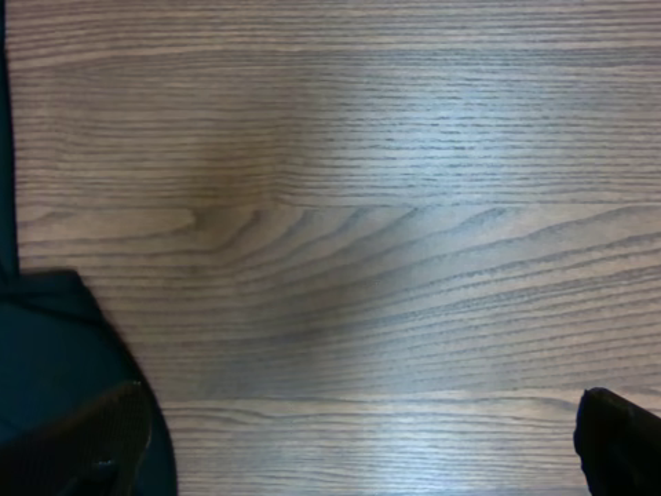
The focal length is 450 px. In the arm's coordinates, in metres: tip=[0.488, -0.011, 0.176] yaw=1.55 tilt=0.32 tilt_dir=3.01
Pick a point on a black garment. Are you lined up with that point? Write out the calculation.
Black garment: pixel (25, 353)
Spot straight below the gripper: (353, 262)
Gap right in the image: about -0.195 m
Gap up in the image: about -0.054 m
Image right, in the arm's axes = (cos(yaw), sin(yaw)) = (cos(1.55), sin(1.55)) = (0.021, 1.000)
Image up, in the arm's axes = (-sin(yaw), cos(yaw)) = (-1.000, 0.021)
Move = gap right * image right + gap up * image up = -0.195 * (0.021, 1.000) + (-0.054) * (-1.000, 0.021) = (0.050, -0.196) m
Goal = tip + move = (0.488, -0.011) + (0.050, -0.196) = (0.538, -0.207) m
Distance to move = sqrt(0.050^2 + (-0.196)^2) = 0.202 m
Lined up (within 0.02 m)? 0.202 >= 0.02, so no
